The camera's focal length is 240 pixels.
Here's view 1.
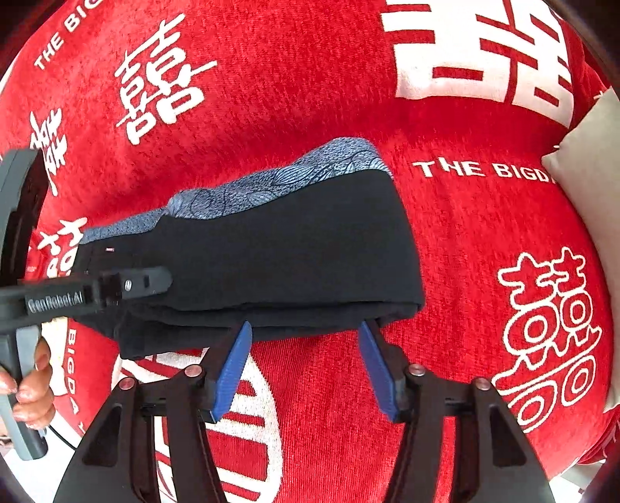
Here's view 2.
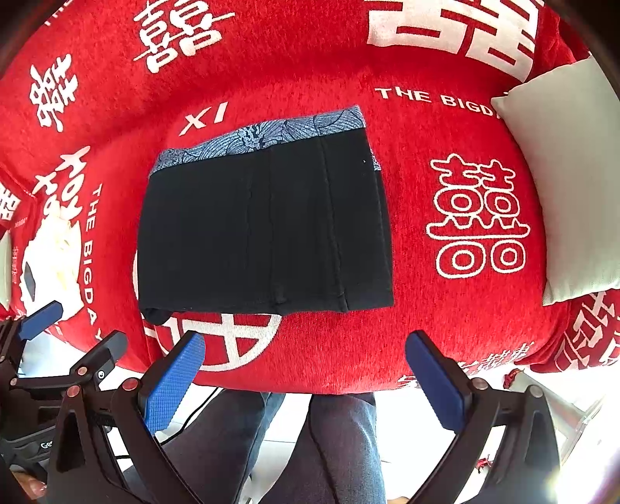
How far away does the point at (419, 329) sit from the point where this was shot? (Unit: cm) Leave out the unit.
27.3
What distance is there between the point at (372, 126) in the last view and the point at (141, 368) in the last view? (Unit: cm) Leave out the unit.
59.6
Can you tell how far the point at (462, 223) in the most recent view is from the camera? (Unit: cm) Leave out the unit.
26.8
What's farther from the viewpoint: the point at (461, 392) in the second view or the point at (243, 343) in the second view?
point at (243, 343) in the second view
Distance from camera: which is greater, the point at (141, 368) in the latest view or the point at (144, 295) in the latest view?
point at (141, 368) in the latest view
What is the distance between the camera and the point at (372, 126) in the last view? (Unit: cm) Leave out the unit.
29.7
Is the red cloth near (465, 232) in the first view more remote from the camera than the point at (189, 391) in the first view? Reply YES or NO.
YES.
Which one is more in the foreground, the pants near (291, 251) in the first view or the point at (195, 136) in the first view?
pants near (291, 251) in the first view
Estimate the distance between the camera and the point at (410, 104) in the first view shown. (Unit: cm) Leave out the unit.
21.2
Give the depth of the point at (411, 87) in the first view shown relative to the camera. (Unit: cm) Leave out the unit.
19.1
